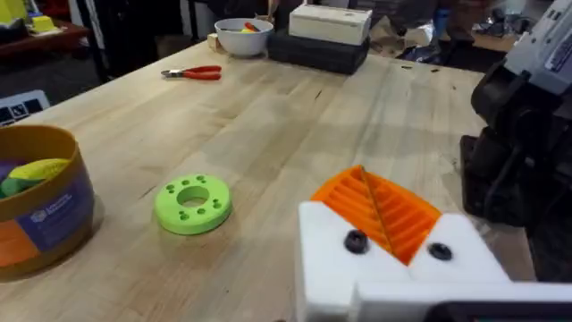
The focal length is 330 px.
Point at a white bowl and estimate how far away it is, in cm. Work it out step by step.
Position in the image: (245, 44)
Edges: (218, 37), (267, 37)
Apparent span = 267 - 218 = 49 px
True span ≈ 12.3 cm
Depth = focal length * true span / apparent span = 330 * 12.3 / 49 = 82.8 cm
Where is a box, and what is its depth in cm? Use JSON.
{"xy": [336, 25], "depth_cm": 76.9}
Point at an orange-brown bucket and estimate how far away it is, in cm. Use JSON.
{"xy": [46, 215], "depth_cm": 28.9}
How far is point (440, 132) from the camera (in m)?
0.578
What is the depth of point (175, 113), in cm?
59.2
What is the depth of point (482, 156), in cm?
43.2
